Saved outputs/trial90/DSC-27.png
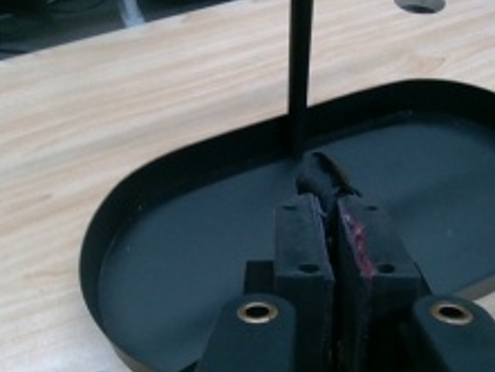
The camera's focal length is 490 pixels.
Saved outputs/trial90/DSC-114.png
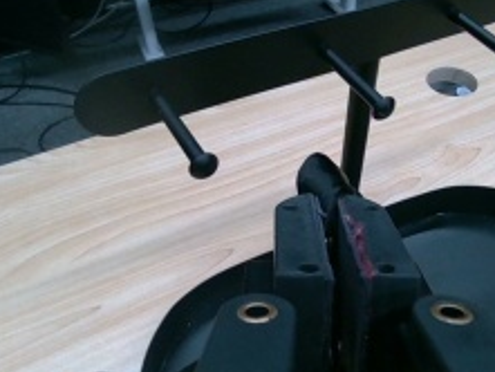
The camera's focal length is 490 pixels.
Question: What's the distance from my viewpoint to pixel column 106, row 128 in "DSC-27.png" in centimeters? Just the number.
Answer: 36.8

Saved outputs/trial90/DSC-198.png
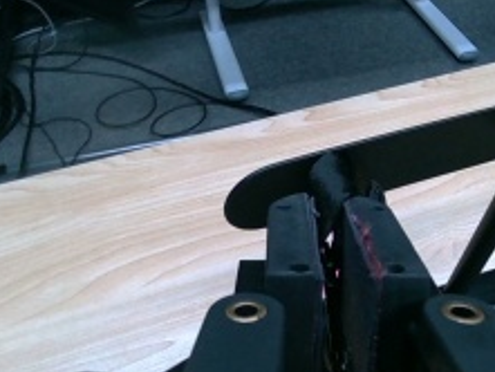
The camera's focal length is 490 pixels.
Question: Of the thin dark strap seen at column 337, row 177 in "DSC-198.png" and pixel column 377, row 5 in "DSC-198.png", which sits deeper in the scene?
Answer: pixel column 377, row 5 in "DSC-198.png"

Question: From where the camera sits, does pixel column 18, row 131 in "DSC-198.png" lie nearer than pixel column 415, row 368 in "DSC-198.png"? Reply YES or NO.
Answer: NO

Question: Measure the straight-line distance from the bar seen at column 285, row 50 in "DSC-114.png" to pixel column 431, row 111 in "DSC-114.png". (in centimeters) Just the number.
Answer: 30.8

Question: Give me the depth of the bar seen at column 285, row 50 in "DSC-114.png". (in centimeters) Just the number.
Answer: 17.8

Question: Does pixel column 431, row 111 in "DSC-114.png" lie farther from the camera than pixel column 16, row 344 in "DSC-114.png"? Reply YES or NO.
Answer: YES

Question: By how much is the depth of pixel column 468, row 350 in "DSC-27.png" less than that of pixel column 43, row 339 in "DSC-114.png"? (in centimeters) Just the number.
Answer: 25.4

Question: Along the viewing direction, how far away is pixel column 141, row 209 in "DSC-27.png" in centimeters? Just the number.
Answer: 30.6

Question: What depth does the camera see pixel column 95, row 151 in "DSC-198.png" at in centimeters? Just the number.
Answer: 133.9

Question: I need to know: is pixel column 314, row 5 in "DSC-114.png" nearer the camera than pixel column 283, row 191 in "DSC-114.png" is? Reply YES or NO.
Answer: NO

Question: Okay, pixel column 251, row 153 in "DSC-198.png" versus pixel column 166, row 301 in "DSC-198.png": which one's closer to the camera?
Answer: pixel column 166, row 301 in "DSC-198.png"

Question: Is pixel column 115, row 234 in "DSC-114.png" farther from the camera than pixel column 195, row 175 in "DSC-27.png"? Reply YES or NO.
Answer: YES

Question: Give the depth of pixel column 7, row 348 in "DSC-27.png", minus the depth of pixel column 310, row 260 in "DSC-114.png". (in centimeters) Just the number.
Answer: 17.3

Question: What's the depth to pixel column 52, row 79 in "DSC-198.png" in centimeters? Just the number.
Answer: 155.6

